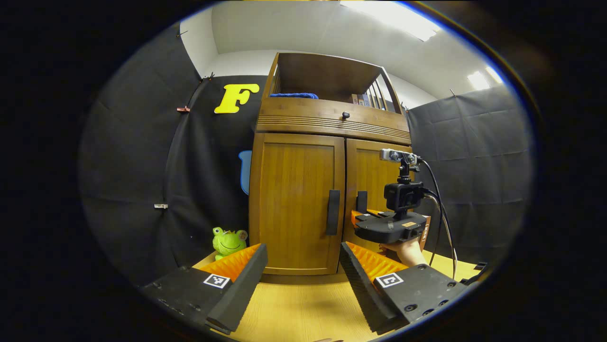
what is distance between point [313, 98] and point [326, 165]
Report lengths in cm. Roughly 31.5 cm.
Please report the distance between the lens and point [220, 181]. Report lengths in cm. Roughly 85.6 cm.
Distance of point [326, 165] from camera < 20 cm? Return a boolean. False
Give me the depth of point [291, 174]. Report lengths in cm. Roughly 44.3 cm.
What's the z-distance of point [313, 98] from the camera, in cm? Roughly 52.7 cm.
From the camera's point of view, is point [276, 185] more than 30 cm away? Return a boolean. True
